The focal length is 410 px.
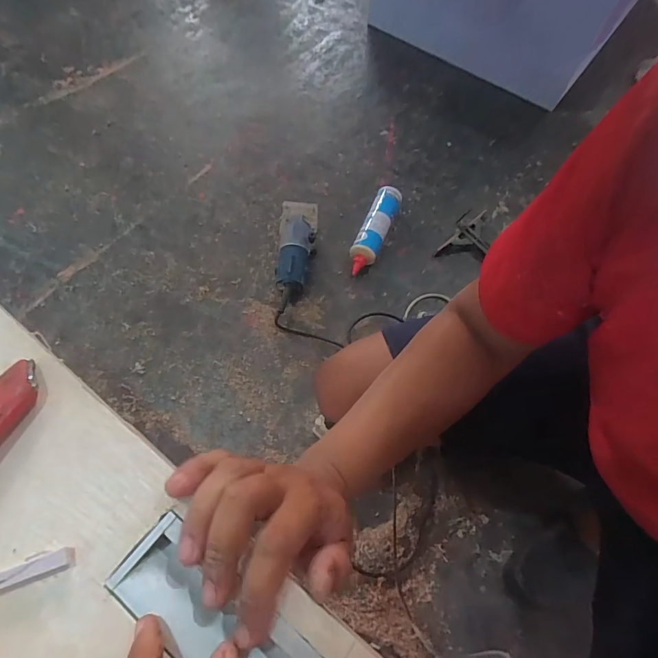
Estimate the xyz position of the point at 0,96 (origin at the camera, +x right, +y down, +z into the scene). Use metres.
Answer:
(-1.086, -0.768, 1.345)

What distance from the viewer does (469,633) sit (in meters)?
0.688

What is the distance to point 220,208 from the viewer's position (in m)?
1.095

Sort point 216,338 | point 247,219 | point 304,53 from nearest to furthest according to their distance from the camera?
point 216,338, point 247,219, point 304,53

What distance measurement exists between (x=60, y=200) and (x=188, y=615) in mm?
1175

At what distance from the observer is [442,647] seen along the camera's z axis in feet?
2.230

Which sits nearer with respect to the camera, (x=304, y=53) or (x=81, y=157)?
(x=81, y=157)

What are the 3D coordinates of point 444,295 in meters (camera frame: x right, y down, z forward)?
(0.279, -0.082, 0.987)

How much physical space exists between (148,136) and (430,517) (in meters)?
1.237

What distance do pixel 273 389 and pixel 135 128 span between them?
36.35 inches

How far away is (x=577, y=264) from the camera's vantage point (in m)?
0.294

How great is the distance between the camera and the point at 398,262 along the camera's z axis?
3.361 ft

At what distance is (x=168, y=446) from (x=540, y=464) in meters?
0.726

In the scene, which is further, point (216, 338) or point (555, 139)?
point (555, 139)

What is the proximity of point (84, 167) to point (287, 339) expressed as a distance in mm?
789

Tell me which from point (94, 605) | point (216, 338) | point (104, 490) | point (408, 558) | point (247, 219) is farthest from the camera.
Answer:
point (247, 219)

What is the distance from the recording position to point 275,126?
118.9 cm

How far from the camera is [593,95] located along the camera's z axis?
132.0cm

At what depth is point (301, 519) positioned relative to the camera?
0.803 ft

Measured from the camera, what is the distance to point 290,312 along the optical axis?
94.3 cm

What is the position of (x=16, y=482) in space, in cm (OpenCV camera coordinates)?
(-18.7, 9.2, 24.4)

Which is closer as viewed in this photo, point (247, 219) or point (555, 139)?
point (247, 219)

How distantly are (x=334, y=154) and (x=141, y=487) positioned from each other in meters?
1.157
